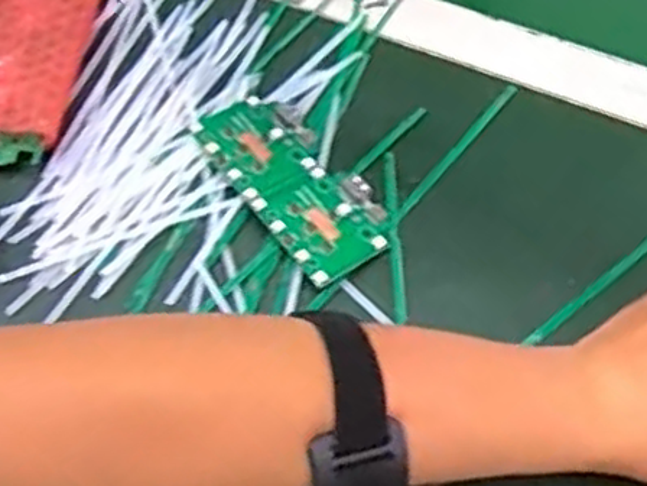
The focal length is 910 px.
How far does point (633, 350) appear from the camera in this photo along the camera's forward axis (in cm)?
35.8

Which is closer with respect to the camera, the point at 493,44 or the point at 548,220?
the point at 548,220

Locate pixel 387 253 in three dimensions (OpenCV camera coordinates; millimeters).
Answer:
(32, 5, 447)

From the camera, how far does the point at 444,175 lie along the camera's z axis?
18.74 inches

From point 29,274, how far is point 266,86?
6.37 inches

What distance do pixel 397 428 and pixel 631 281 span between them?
173 millimetres

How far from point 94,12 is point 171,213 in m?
0.148

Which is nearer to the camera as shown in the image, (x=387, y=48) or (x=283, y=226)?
(x=283, y=226)

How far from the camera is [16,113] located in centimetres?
49.1

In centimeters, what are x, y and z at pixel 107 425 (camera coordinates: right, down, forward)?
(-6.4, 5.4, 26.9)

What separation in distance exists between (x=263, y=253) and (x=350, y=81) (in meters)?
0.119

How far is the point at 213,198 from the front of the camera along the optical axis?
0.468m

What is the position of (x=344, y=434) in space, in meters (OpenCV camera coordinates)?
(0.007, 0.065, 0.308)

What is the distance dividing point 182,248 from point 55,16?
0.168 meters

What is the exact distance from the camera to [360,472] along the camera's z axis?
0.312 metres

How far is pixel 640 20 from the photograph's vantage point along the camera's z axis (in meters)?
0.938

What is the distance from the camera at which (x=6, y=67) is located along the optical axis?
0.509 m

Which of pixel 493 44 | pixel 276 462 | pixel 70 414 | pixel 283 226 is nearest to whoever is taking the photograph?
pixel 70 414

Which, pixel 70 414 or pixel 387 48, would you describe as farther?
pixel 387 48

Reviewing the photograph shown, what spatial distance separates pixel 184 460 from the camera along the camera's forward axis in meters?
0.284

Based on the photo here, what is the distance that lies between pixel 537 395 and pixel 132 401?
0.524 ft

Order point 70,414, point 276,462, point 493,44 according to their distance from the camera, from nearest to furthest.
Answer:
point 70,414 → point 276,462 → point 493,44

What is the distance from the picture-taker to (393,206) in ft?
1.514
